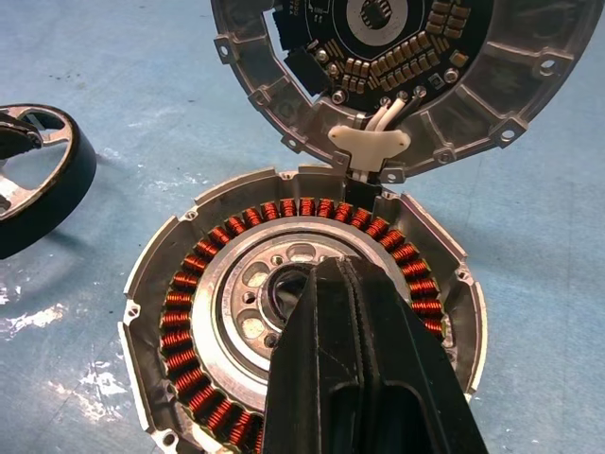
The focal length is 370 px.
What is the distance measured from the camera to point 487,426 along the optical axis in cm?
11.2

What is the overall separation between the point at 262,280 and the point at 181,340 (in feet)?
0.09

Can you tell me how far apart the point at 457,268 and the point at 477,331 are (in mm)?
19

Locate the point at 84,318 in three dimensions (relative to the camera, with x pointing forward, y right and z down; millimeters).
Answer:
(140, -80, 35)

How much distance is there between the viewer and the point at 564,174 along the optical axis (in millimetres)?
170

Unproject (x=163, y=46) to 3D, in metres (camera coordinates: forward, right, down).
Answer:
(0.259, -0.094, -0.126)

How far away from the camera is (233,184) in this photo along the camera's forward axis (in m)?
0.13

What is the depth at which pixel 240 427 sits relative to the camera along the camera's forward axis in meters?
0.09

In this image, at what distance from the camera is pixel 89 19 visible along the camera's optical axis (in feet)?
0.96

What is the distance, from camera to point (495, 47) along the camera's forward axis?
85 millimetres

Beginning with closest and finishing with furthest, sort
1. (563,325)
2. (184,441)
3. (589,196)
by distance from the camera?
1. (184,441)
2. (563,325)
3. (589,196)

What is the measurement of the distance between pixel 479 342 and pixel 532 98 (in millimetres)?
60

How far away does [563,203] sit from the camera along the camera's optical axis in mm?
160

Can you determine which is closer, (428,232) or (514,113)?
(514,113)

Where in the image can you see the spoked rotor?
(33,185)

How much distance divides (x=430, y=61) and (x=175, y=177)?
12.9 cm

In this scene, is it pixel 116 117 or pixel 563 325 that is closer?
pixel 563 325

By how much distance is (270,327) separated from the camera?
102 mm
